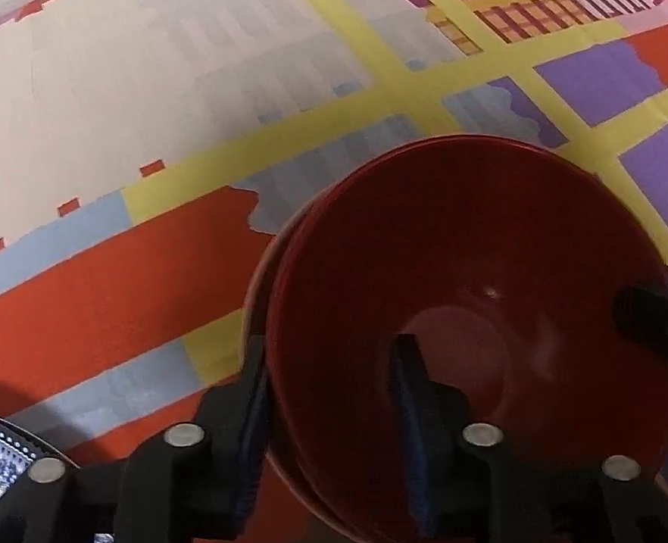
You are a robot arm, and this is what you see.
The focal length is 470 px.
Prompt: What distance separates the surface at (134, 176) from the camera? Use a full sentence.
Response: The distance between the lens and the surface at (134, 176) is 214 mm.

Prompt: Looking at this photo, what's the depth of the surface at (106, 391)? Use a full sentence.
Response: Looking through the camera, the surface at (106, 391) is about 174 mm away.

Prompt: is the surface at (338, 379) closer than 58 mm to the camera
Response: Nope

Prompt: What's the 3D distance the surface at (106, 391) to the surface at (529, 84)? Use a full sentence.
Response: Measured in 3D, the distance from the surface at (106, 391) to the surface at (529, 84) is 291 mm.

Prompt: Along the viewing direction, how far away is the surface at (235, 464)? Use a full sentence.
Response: Seen from the camera, the surface at (235, 464) lies at a depth of 75 mm.

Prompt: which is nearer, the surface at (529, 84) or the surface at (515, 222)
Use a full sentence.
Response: Of the surface at (515, 222) and the surface at (529, 84), the one nearer the lens is the surface at (515, 222).

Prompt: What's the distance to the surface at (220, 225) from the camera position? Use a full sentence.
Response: The surface at (220, 225) lies at roughly 208 mm from the camera.

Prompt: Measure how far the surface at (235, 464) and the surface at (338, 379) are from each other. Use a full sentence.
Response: The Euclidean distance from the surface at (235, 464) to the surface at (338, 379) measures 62 mm.

